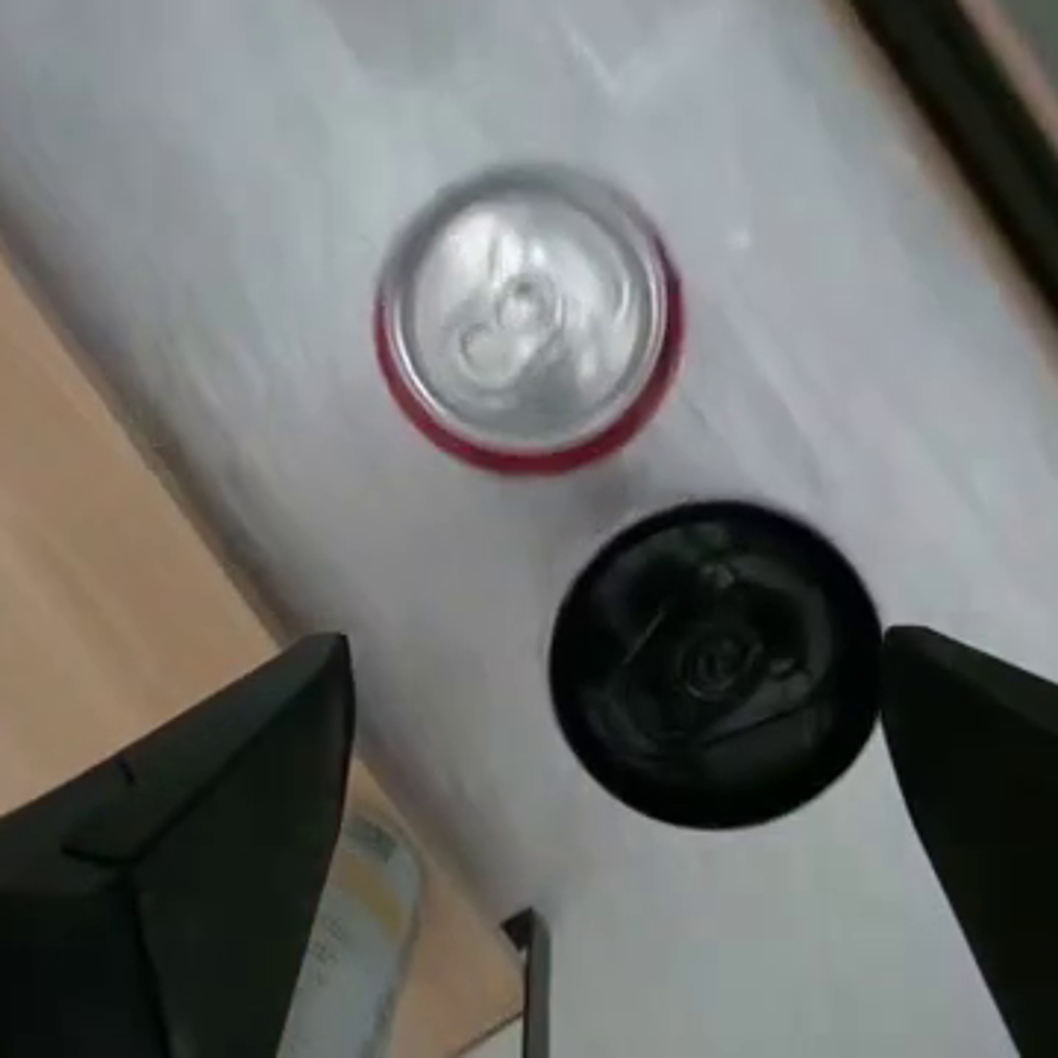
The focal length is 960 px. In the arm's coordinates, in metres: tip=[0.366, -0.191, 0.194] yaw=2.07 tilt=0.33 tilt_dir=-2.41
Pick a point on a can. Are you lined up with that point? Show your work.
Can: at (524, 312)
Spot straight below the gripper: (620, 631)
Gap right in the image ≈ -0.018 m
Gap up in the image ≈ 0.057 m
Image right, in the arm's axes = (cos(yaw), sin(yaw)) = (cos(2.07), sin(2.07)) = (-0.479, 0.878)
Image up, in the arm's axes = (-sin(yaw), cos(yaw)) = (-0.878, -0.479)
Move = gap right · image right + gap up · image up = -0.018 · (-0.479, 0.878) + 0.057 · (-0.878, -0.479) = (-0.041, -0.043) m
Goal = tip + move = (0.366, -0.191) + (-0.041, -0.043) = (0.325, -0.234) m
Distance to move = √((-0.041)² + (-0.043)²) = 0.059 m
Lined up (within 0.02 m)? 0.059 ≥ 0.02, so no
